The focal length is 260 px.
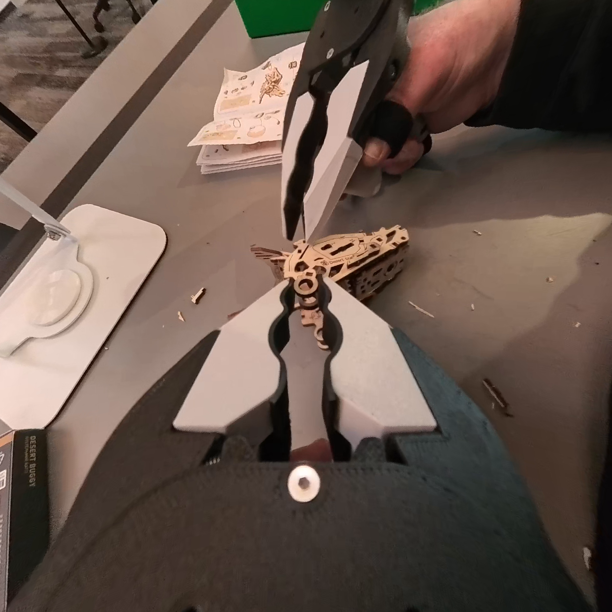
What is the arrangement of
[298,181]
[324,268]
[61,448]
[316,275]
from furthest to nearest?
[61,448], [298,181], [324,268], [316,275]

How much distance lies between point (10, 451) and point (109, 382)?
74 mm

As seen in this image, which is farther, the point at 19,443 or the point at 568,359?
the point at 19,443

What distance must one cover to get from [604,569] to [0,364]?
0.48 m

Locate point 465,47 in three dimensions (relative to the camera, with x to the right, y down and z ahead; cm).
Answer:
(9.8, -15.8, 15.7)

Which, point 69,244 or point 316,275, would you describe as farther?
point 69,244

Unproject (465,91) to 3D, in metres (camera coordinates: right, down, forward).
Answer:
(0.113, -0.151, 0.181)

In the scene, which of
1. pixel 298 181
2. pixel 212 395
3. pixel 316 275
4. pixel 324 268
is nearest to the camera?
pixel 212 395

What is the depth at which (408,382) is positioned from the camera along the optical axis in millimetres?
74

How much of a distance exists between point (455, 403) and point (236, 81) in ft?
1.48

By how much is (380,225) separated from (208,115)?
28.8 cm

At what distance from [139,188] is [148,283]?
141 millimetres

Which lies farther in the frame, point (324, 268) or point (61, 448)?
point (61, 448)

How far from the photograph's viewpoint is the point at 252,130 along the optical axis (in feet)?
0.93

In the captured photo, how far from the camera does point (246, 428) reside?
6.6cm

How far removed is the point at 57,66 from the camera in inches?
84.99

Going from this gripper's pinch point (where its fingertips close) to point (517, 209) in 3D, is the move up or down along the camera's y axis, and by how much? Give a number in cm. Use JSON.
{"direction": "up", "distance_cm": 6.3}

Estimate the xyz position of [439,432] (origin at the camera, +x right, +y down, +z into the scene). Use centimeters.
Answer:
(3.2, 3.1, 6.2)

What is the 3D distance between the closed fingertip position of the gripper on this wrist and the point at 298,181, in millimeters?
82

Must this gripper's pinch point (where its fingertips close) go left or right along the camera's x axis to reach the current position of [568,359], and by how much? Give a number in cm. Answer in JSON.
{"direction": "right", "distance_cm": 17.1}

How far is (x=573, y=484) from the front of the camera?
5.74 inches

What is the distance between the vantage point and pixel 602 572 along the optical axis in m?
0.13

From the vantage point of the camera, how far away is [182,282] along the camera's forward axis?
0.25 meters

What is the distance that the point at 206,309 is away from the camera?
0.775 feet

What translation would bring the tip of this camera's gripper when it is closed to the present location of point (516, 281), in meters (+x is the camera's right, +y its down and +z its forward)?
(0.156, -0.002, 0.039)

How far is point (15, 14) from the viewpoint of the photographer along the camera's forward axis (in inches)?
111.43

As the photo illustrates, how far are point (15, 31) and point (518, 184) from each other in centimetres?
485.4
